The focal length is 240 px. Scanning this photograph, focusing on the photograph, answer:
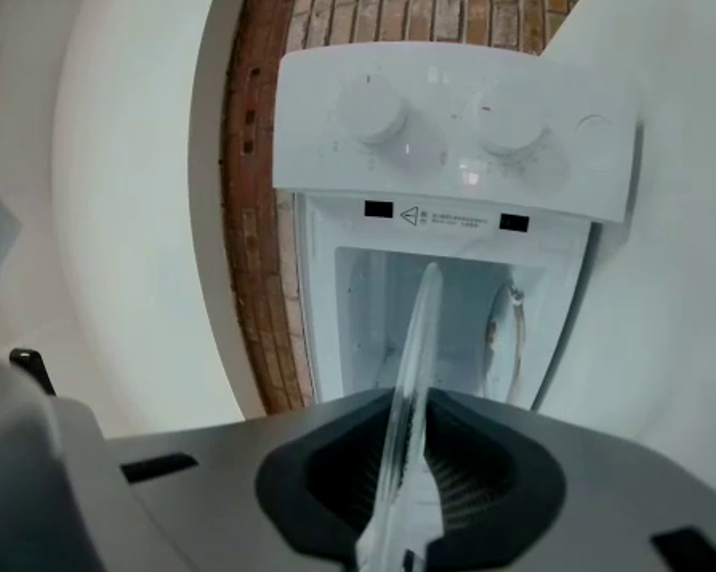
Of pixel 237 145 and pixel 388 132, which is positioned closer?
pixel 388 132

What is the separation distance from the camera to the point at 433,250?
174 mm

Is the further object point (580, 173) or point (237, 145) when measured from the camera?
point (237, 145)

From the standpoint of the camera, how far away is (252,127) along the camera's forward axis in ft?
1.721

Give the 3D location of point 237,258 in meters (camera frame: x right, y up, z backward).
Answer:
(-0.340, 0.072, -0.672)

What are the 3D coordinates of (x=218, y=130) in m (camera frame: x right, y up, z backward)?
(-0.355, 0.361, -0.504)

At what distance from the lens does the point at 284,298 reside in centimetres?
66.5

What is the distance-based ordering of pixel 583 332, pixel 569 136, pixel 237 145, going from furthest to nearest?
1. pixel 237 145
2. pixel 583 332
3. pixel 569 136

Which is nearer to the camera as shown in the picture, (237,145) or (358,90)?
(358,90)

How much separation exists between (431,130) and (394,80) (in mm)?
38

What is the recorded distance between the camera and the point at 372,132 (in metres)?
0.117

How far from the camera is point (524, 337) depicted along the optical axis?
19.5 centimetres

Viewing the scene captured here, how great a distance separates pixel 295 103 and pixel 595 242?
25.9 centimetres

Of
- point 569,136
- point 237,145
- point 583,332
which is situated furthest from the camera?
point 237,145

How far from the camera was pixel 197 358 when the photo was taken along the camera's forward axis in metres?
0.683

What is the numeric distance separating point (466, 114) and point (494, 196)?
0.171ft

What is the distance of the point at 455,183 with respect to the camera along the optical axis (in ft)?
0.421

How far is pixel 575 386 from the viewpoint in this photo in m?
0.157

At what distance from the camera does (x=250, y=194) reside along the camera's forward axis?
58.8 centimetres

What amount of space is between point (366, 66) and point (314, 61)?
35mm

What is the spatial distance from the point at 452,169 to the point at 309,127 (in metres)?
0.094

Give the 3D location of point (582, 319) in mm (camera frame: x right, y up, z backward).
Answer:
(200, -35, -160)

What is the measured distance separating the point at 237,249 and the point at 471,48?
0.692 metres
